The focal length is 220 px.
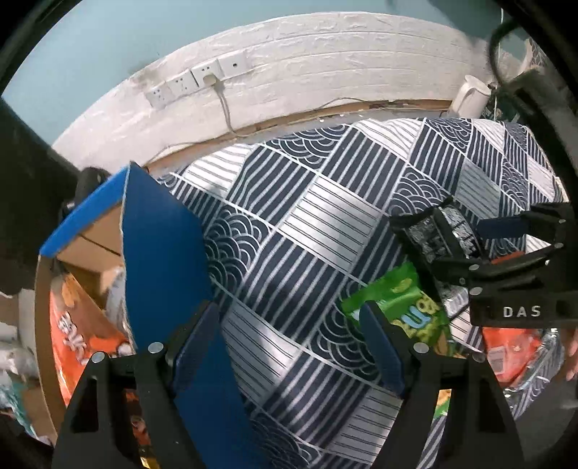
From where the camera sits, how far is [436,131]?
208 mm

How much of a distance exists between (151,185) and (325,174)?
0.160 m

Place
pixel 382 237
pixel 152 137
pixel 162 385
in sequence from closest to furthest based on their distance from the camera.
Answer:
pixel 162 385 < pixel 382 237 < pixel 152 137

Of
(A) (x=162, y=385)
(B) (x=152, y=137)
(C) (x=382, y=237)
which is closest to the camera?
(A) (x=162, y=385)

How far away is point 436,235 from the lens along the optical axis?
0.158 meters

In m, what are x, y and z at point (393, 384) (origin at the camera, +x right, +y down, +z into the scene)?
(0.039, 0.051, 0.062)

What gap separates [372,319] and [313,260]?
3.83 inches

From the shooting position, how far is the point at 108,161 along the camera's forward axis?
64.6cm

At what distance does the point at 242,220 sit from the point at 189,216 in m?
0.054

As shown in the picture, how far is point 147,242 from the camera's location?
121 millimetres

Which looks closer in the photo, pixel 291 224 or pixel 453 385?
pixel 453 385

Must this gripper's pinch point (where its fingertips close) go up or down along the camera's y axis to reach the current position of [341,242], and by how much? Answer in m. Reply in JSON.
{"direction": "up", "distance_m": 0.035}

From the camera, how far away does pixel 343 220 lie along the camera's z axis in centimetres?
20.0

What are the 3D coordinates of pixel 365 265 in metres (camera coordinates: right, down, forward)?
(0.069, 0.020, 0.187)

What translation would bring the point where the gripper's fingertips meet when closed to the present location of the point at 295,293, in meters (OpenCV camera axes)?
(0.007, 0.006, 0.046)

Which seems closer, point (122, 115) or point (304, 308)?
point (304, 308)

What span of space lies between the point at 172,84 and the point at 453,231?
756 millimetres

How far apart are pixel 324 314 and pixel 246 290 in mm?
69

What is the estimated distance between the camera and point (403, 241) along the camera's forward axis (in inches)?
7.11

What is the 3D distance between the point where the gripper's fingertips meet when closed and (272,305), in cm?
4.8

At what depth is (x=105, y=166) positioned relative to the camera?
66.3 cm

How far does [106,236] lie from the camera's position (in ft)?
0.600

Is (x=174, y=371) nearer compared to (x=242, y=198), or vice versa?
(x=174, y=371)

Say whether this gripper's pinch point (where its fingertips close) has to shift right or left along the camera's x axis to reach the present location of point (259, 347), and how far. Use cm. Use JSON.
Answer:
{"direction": "left", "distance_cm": 2.3}

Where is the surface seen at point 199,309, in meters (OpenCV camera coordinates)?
(-0.041, 0.032, 0.096)

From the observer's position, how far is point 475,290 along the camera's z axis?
0.260ft

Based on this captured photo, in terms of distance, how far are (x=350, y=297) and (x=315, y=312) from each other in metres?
0.030
